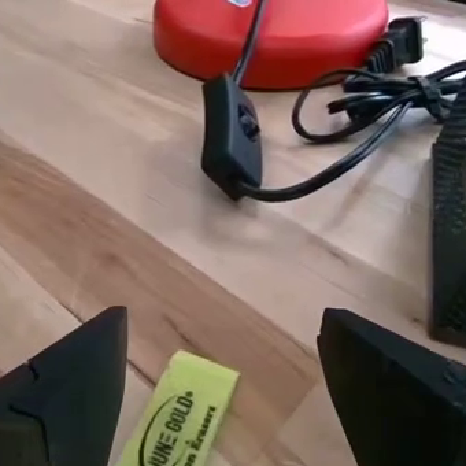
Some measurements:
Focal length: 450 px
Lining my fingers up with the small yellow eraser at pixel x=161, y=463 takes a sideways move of 0.7 inches to the left.
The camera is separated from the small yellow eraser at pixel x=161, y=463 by 4.7 inches.
